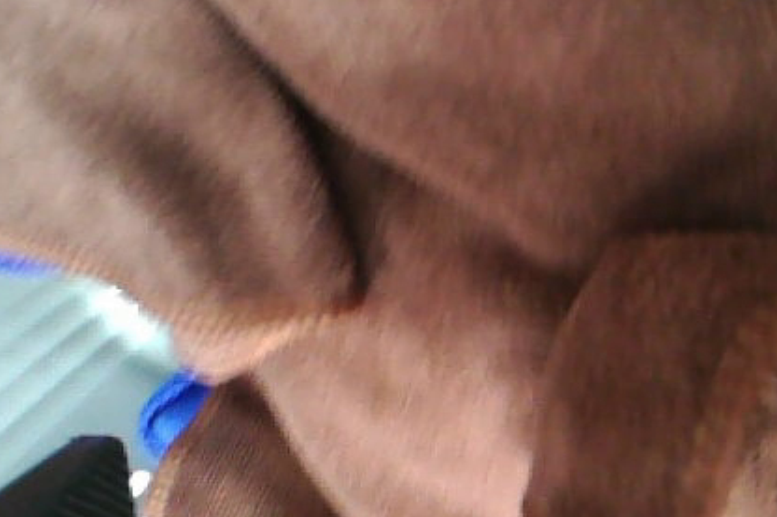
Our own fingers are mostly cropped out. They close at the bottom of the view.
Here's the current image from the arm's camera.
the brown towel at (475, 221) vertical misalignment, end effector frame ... 1.1 inches up
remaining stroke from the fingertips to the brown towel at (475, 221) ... 1.2 inches
